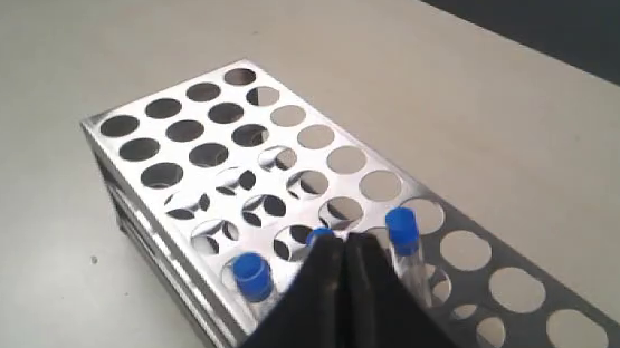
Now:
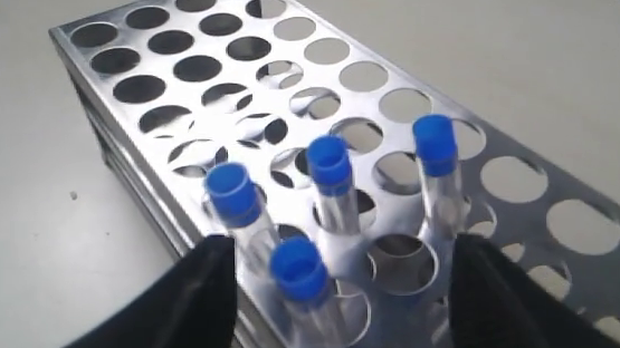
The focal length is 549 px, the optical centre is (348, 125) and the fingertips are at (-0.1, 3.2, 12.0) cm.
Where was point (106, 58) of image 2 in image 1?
[132, 147]
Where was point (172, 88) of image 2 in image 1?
[189, 174]
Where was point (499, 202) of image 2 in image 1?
[453, 270]
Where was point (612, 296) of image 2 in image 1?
[536, 344]
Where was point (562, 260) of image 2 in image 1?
[498, 316]
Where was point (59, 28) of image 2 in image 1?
[89, 119]
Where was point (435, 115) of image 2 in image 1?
[402, 207]
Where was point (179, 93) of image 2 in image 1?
[195, 179]
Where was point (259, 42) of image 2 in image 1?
[259, 129]
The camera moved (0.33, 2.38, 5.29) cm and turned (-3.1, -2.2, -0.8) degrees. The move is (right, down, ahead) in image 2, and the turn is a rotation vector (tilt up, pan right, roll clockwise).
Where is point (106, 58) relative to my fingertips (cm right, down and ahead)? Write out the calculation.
Match in image 1: (132, 147)
Lens distortion: small
Corrected for the turn = (132, 147) rotated by (3.1, 2.2, 0.8) degrees = (156, 114)
Parallax in y = 114 − 58 = 56 px
Pixels from centre = 114 − 125 = -11 px
Depth = (focal length × move down − pixels from centre × move ahead) / parallax = (549 × 2.38 − (-11) × 5.29) / 56 = (1306.62 − (-58.19)) / 56 = 1364.81 / 56 = 24.4 cm
Right of the camera = (x − centre x) × depth / focal length = (106 − 348) × 24.4 / 549 = -10.8 cm
Down from the camera = (y − centre y) × depth / focal length = (58 − 125) × 24.4 / 549 = -3.0 cm
From the fingertips = (right, down, depth) − fingertips = (-10.8, -3.0, 24.4) − (-0.1, 3.2, 12.0) = (-10.7, -6.2, 12.4) cm
Between the fingers? no
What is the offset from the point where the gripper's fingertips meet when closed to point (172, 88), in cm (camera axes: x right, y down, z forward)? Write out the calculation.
Match in image 1: (189, 174)
Lens distortion: small
Corrected for the turn = (189, 174) rotated by (3.1, 2.2, 0.8) degrees = (212, 142)
Parallax in y = 142 − 88 = 54 px
Pixels from centre = 142 − 125 = 17 px
Depth = (focal length × move down − pixels from centre × move ahead) / parallax = (549 × 2.38 − 17 × 5.29) / 54 = (1306.62 − 89.93) / 54 = 1216.69 / 54 = 22.5 cm
Right of the camera = (x − centre x) × depth / focal length = (172 − 348) × 22.5 / 549 = -7.2 cm
Down from the camera = (y − centre y) × depth / focal length = (88 − 125) × 22.5 / 549 = -1.5 cm
From the fingertips = (right, down, depth) − fingertips = (-7.2, -1.5, 22.5) − (-0.1, 3.2, 12.0) = (-7.1, -4.7, 10.5) cm
Between the fingers? no
